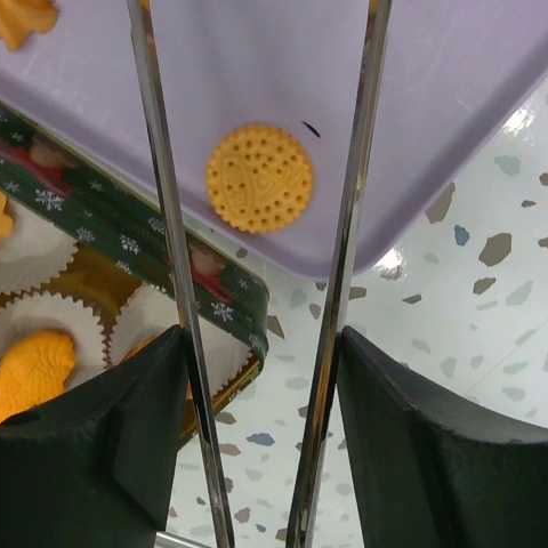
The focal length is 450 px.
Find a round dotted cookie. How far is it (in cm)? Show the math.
Position in the image: (260, 168)
Opposite edges: (259, 125), (259, 232)
Apparent size = 232 - 125 = 107 px
Physical size ≈ 4.7 cm
Distance = focal length * physical size / apparent size = 450 * 4.7 / 107 = 19.8 cm
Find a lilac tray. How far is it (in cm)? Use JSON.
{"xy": [273, 62], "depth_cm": 18.1}
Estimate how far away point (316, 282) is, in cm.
23.8
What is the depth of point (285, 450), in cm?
30.6
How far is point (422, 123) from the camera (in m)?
0.192
